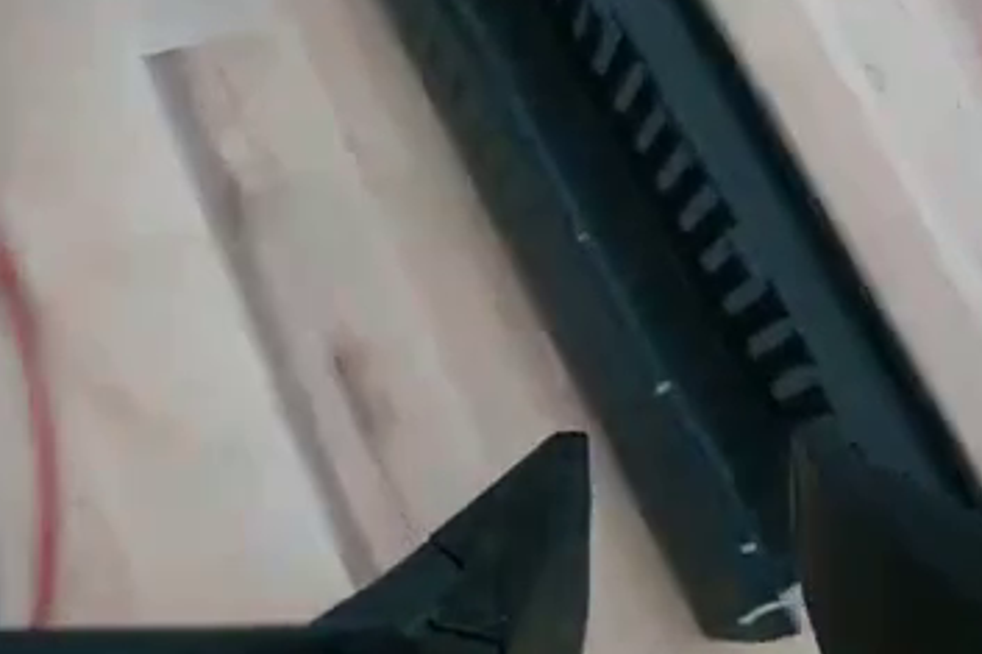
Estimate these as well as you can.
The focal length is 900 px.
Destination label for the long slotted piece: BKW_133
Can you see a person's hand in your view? No, there is no person's hand in view.
How far forward is the black bar located at x=630, y=215, measured from the fingertips along where the gripper points? 17 centimetres
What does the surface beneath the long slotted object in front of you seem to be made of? Light-coloured wood
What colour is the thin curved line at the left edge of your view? The thin curved line is red.
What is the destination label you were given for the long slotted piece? BKW_133
